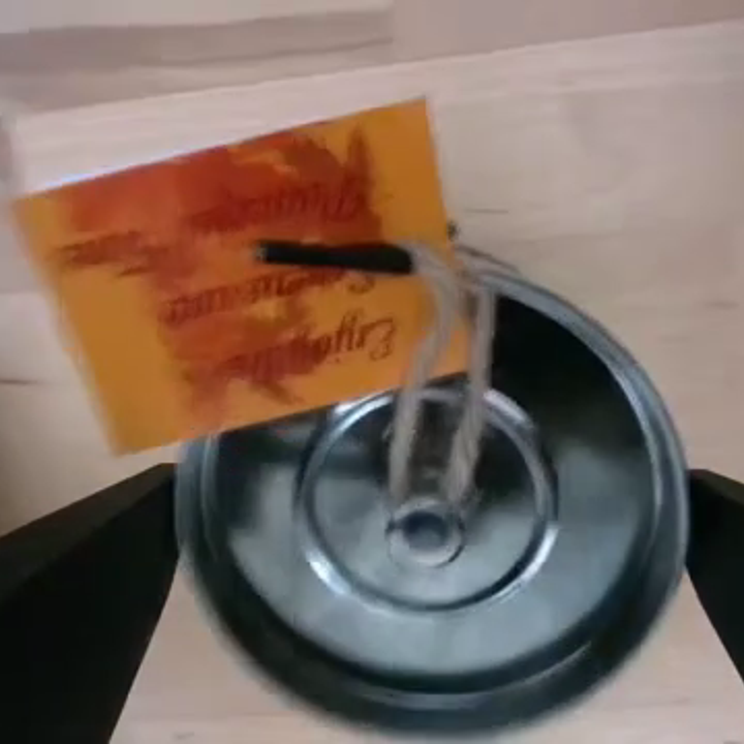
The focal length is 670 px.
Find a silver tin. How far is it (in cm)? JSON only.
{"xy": [422, 519], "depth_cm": 9.6}
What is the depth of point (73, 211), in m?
0.084
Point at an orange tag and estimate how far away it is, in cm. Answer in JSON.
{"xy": [236, 259], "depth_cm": 8.5}
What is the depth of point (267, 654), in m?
0.105
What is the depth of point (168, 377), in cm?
9.0
